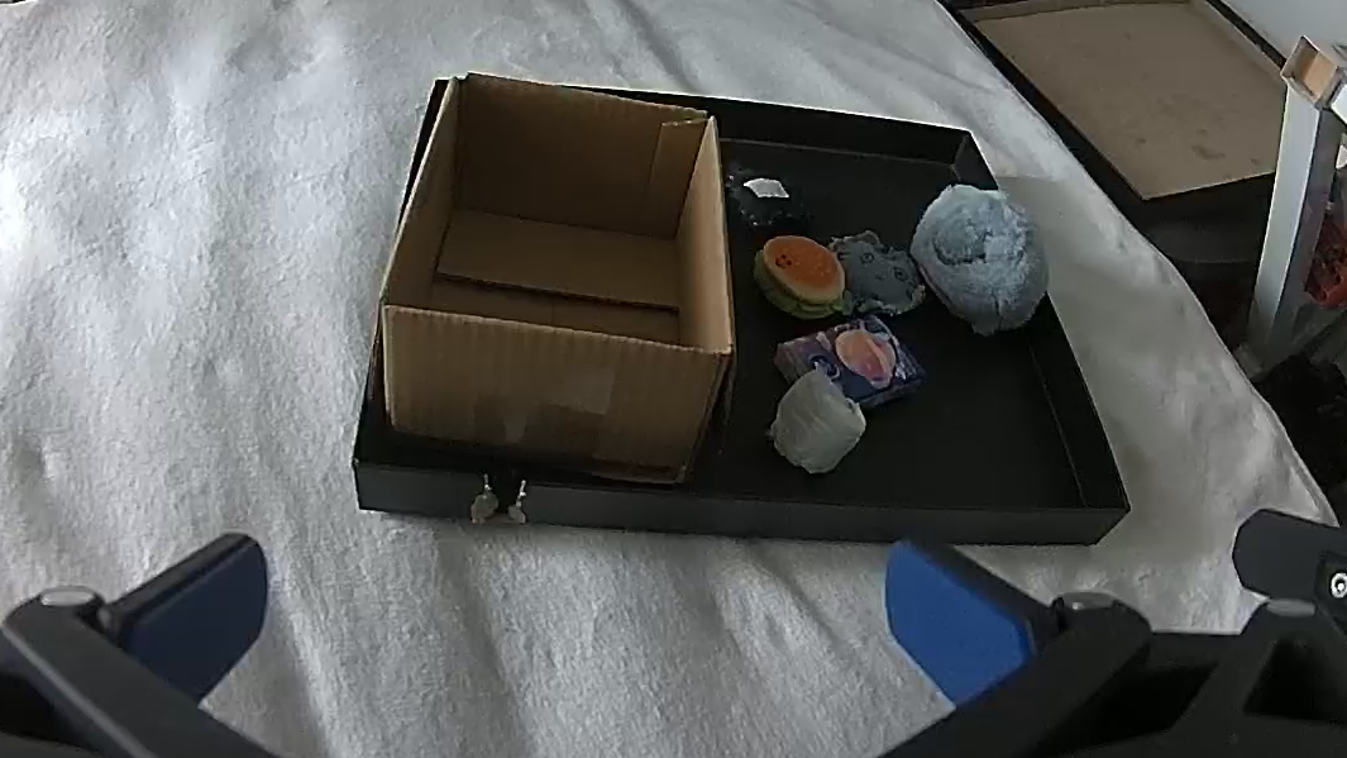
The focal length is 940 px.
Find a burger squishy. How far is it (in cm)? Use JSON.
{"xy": [802, 275], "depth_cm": 54.5}
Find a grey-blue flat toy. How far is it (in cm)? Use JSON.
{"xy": [878, 270], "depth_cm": 57.3}
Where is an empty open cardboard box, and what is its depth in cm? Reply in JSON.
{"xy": [560, 285], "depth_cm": 53.5}
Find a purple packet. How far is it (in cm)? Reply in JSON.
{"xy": [853, 362], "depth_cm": 50.8}
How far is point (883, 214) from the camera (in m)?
0.646
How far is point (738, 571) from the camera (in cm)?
44.1
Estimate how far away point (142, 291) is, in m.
0.519
